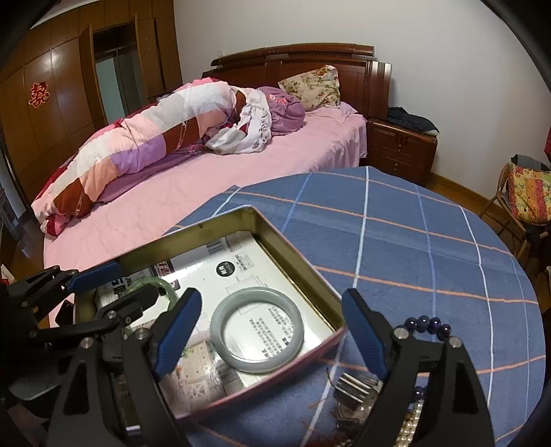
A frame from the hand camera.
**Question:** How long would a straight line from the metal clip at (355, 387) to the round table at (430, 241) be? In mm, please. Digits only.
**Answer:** 203

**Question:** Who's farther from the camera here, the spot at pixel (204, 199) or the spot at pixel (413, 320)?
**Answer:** spot at pixel (204, 199)

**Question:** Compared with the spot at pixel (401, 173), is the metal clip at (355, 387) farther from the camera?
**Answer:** No.

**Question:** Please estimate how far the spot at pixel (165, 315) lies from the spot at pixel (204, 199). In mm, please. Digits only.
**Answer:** 528

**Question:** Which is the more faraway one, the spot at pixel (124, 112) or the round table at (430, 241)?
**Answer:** spot at pixel (124, 112)

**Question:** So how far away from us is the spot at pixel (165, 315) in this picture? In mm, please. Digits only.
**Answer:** 83

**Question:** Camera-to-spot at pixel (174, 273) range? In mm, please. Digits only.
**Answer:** 198

